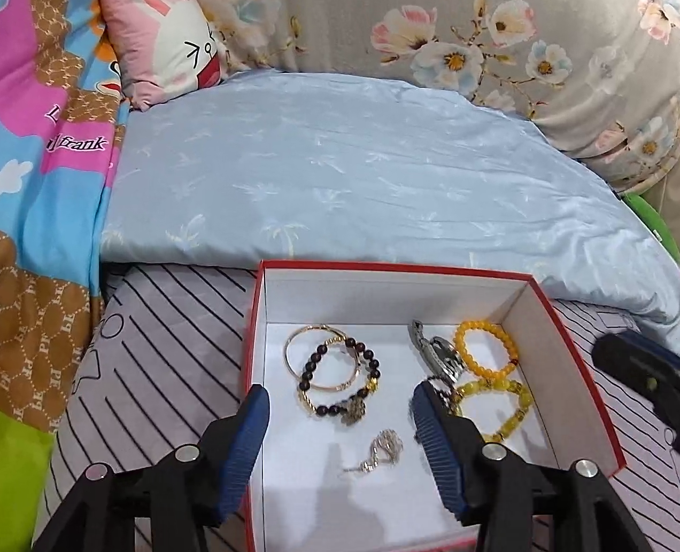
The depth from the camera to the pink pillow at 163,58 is 522 mm.
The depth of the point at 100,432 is 159 mm.
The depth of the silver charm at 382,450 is 190 mm.
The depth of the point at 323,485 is 170 mm.
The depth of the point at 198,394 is 198 mm.
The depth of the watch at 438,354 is 246 mm.
